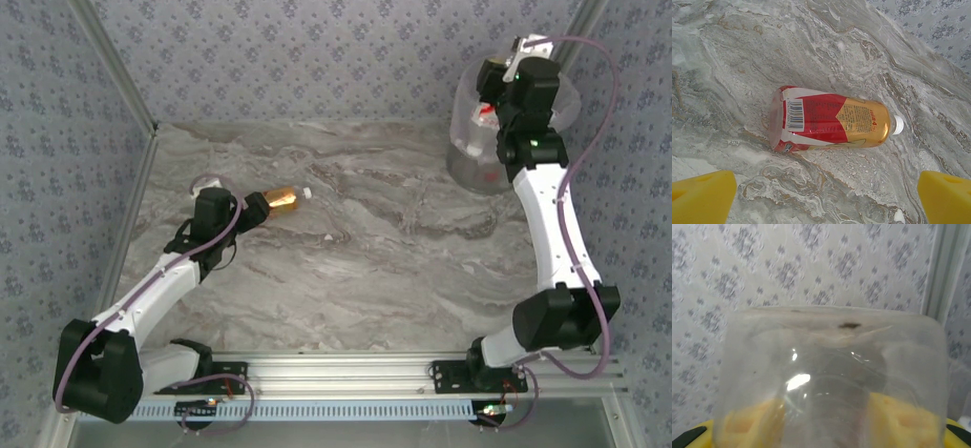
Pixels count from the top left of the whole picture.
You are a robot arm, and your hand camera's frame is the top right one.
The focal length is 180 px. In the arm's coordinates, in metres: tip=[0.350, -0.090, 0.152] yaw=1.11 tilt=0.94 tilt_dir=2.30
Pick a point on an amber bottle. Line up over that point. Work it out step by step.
Amber bottle: pixel (831, 122)
Spot straight below the gripper: (771, 185)
Offset right in the picture ≈ 0.040 m
Offset up in the picture ≈ 0.060 m
Picture right, in the arm's axes = (cos(yaw), sin(yaw)) = (cos(1.11), sin(1.11)) = (0.445, 0.896)
Picture up, in the arm's axes = (-sin(yaw), cos(yaw)) = (-0.896, 0.445)
Move = offset right × picture right + offset up × picture up = 0.040 × (0.445, 0.896) + 0.060 × (-0.896, 0.445) = (-0.036, 0.063) m
New position = tip + move = (0.350, -0.090) + (-0.036, 0.063) = (0.314, -0.027) m
Length of the move = √((-0.036)² + 0.063²) = 0.073 m
Already lined up (within 0.02 m)? 0.073 ≥ 0.02, so no
